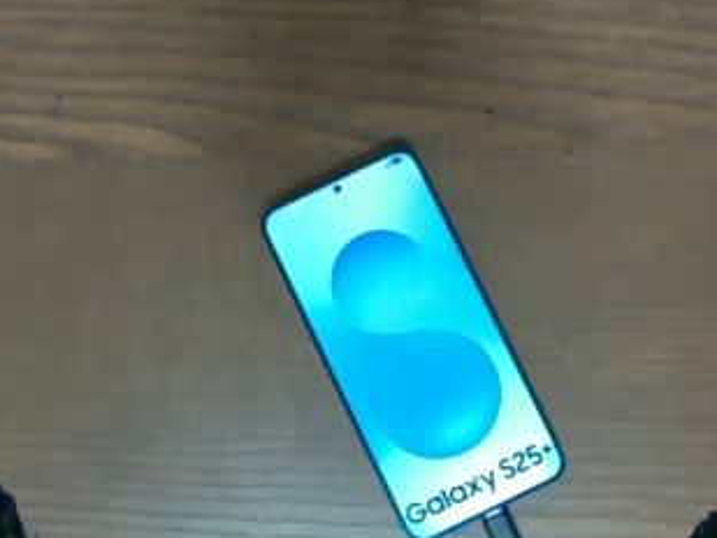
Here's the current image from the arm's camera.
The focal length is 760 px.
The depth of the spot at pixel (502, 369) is 32.1 cm.
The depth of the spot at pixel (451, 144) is 34.1 cm.
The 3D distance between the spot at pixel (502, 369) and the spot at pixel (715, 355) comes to 9.8 cm.
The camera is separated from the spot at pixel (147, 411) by 32.6 cm.
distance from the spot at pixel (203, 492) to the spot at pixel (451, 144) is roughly 18.8 cm
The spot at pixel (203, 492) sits 32.3 cm from the camera.
